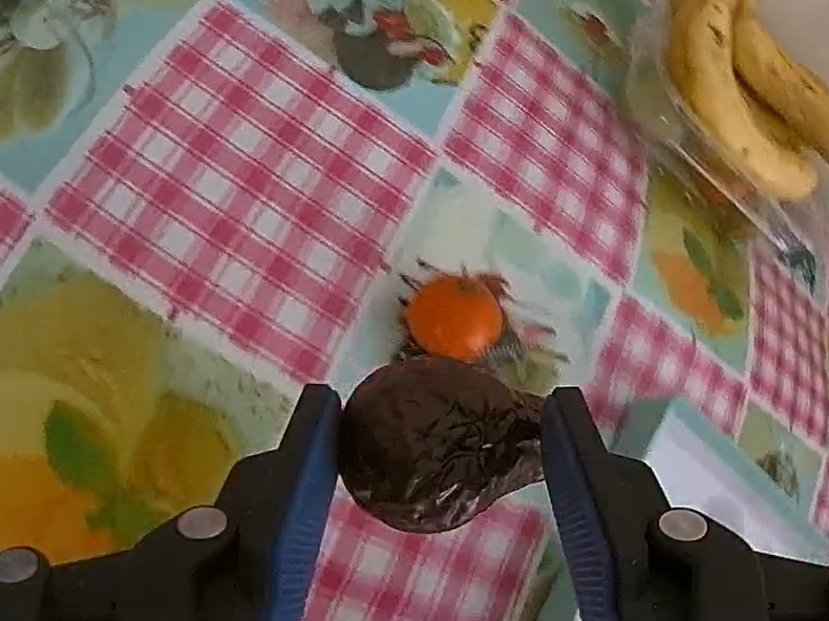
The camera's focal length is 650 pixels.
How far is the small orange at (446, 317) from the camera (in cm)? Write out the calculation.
Physical size ≈ 4.0 cm
Opposite edges: (404, 317), (504, 317)
Size in the image = 504 − 404 = 100 px
Depth = focal length × physical size ÷ size in the image = 650 × 4.0 ÷ 100 = 26.0 cm
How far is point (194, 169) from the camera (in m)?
0.240
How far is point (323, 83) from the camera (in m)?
0.281
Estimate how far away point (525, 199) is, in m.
0.318
